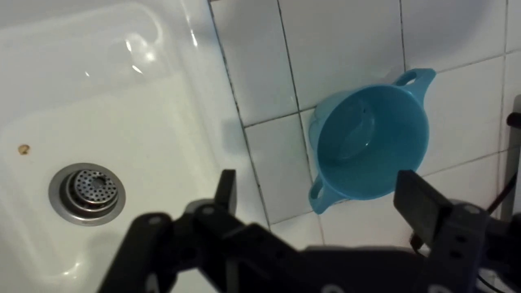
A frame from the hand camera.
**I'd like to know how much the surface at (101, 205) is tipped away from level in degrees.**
1 degree

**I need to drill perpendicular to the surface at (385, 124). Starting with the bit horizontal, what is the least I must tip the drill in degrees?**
7 degrees

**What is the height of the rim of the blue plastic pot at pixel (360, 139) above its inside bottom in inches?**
2.4 in

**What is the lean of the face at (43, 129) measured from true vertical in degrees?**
87 degrees

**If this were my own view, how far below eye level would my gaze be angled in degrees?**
69 degrees

